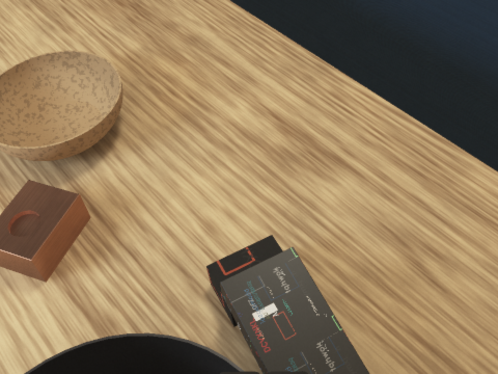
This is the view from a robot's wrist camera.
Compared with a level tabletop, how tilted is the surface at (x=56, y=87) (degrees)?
43 degrees
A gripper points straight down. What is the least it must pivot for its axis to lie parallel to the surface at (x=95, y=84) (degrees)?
43 degrees
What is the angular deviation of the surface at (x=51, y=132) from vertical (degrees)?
90 degrees
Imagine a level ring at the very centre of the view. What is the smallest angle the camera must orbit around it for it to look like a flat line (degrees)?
50 degrees
